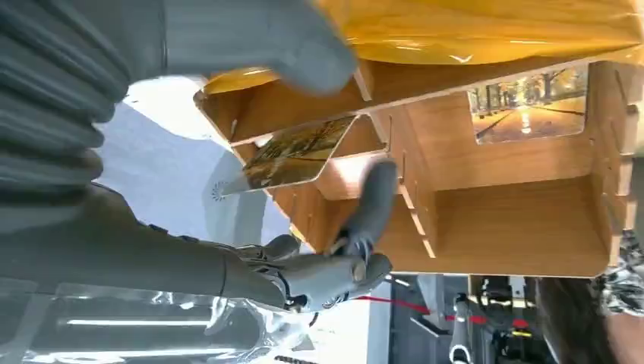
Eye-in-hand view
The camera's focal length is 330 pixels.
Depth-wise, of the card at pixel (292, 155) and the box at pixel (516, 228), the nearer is the card.
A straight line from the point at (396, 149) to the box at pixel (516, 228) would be 10.2 cm long.
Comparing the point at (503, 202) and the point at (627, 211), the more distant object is the point at (503, 202).
